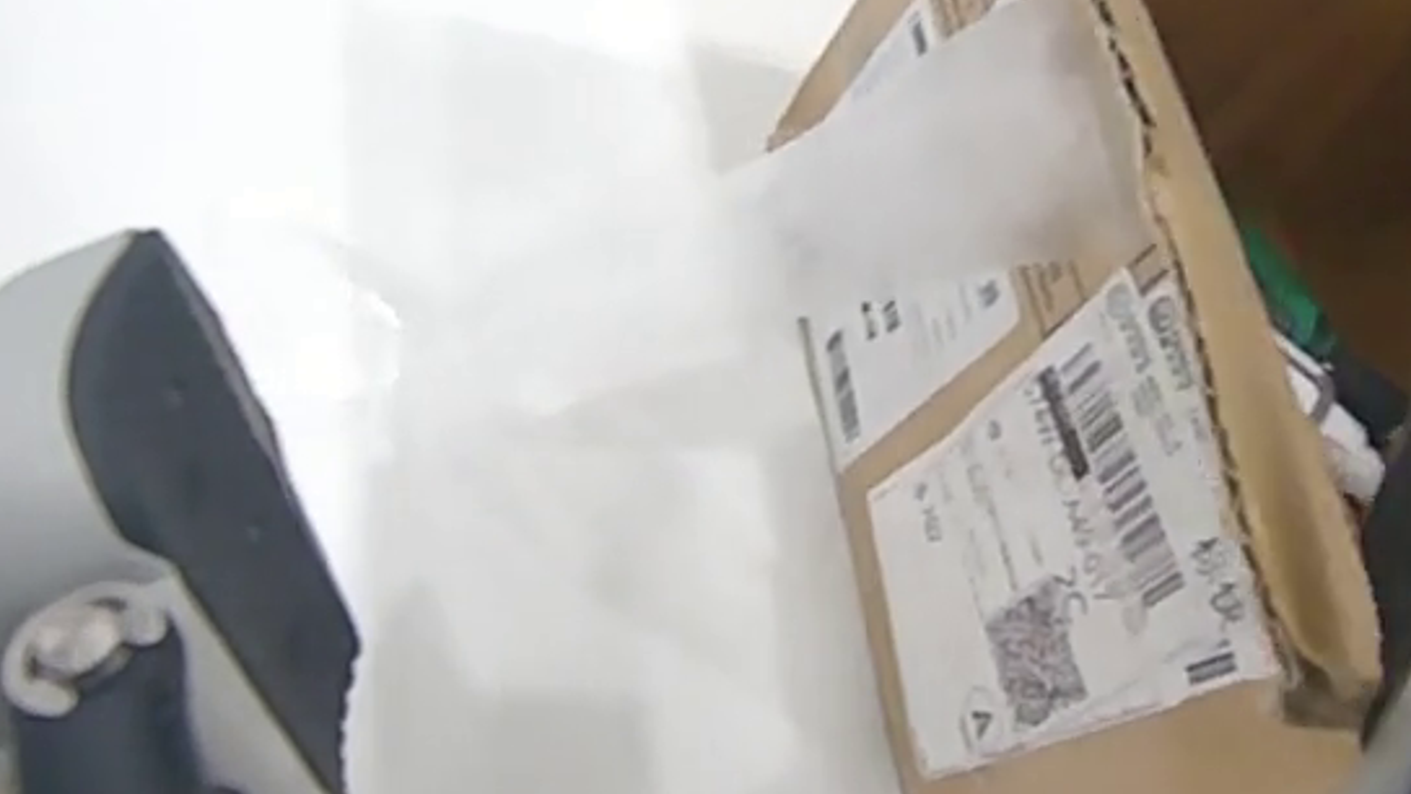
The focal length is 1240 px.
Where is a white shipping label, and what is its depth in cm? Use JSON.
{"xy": [1064, 579], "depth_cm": 25.2}
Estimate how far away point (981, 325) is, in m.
0.282
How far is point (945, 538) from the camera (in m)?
0.290
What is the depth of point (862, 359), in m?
0.332
